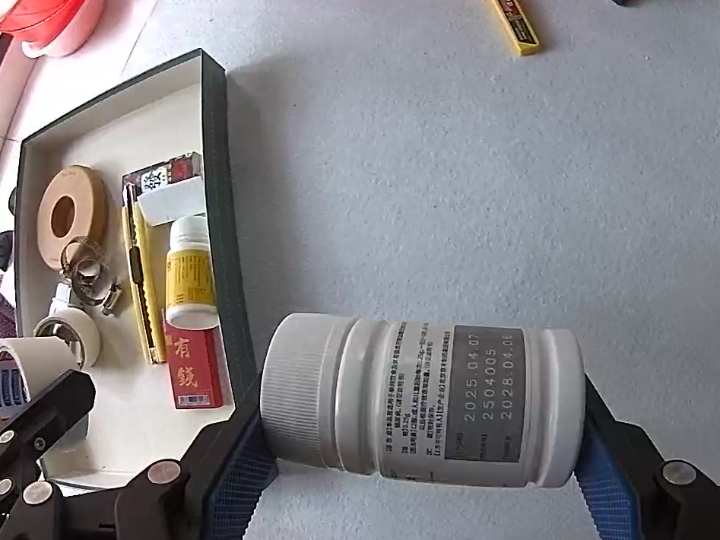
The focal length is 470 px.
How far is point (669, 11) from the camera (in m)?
0.269
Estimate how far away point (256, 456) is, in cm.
9.4
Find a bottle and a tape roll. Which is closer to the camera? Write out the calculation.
Bottle: at (448, 403), depth ≈ 9.5 cm
Tape roll: at (73, 208), depth ≈ 29.8 cm
Comparison: 9.5 < 29.8
Answer: bottle
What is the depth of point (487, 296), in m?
0.263
